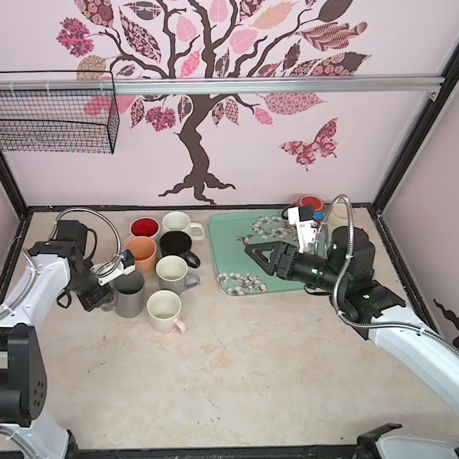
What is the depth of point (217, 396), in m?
0.857
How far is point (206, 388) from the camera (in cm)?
87.0
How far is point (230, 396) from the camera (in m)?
0.858
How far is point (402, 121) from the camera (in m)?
1.074
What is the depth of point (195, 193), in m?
1.245
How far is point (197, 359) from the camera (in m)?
0.912
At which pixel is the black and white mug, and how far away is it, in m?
(172, 243), 1.016 m
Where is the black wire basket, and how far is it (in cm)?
(77, 110), 96.1 cm
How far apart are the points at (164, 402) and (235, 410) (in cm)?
15.8
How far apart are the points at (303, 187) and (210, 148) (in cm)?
34.6
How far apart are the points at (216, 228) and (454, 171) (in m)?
0.634
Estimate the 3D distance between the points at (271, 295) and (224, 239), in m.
0.233
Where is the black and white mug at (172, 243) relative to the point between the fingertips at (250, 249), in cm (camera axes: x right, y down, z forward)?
-16.8, -1.1, 25.0
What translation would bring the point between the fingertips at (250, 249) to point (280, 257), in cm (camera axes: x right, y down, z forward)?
4.0, 1.5, -8.3
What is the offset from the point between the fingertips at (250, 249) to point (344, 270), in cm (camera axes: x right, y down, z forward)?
12.4, 3.1, -16.2
